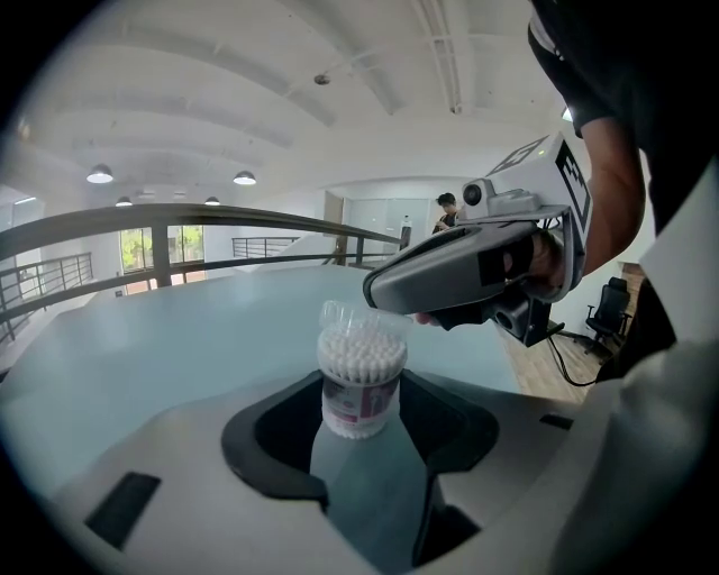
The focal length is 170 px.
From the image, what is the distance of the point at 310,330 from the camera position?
0.918 feet

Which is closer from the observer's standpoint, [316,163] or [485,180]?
[485,180]

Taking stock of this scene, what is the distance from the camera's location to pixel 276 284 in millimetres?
525

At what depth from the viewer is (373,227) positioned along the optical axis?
4.787 m

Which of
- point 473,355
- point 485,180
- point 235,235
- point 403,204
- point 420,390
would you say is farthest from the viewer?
point 235,235

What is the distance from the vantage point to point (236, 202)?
512.3cm

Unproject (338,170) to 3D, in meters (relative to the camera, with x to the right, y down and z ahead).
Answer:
(-0.437, -2.534, 3.206)

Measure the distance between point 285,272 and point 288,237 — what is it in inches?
166.68

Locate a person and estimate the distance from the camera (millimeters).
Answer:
[446, 207], 1960 millimeters

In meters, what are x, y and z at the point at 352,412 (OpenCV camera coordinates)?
(-0.004, 0.079, 0.093)

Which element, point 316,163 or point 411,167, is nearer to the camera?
point 411,167

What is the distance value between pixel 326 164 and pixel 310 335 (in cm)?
421.6

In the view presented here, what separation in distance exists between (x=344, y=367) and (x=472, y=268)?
0.263 feet

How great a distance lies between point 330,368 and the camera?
3.30 inches

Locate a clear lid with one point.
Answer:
(363, 319)

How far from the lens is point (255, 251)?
16.591ft

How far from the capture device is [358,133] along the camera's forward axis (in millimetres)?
2769

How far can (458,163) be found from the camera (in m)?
2.163

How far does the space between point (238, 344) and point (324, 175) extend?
417.9 centimetres
